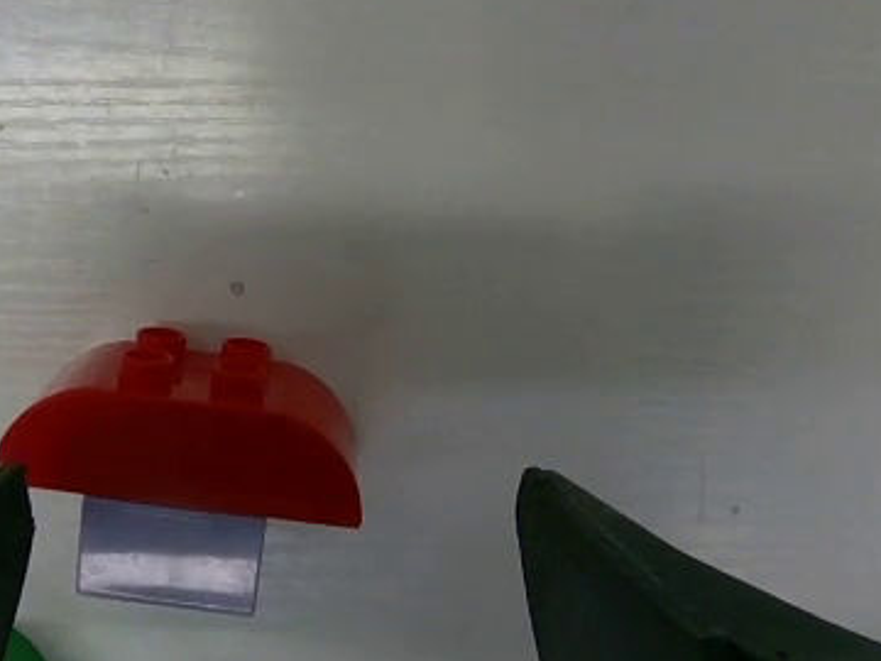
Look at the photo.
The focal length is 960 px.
How far does the hand have to reach forward to get level with the red brick at (x=182, y=432)? Report lengths in cm.
1.3 centimeters
Tell me the sideways offset of the pale purple block at (x=172, y=554) relative to the end effector. Report lengths in cm.
1.7 centimeters to the left
Is the red brick at (x=182, y=432) found on the right side of the jaws from the camera's view? Yes or no?
No
How far off is the pale purple block at (x=172, y=554) from whoever took this picture? Report lengths in cm.
16.4 centimeters
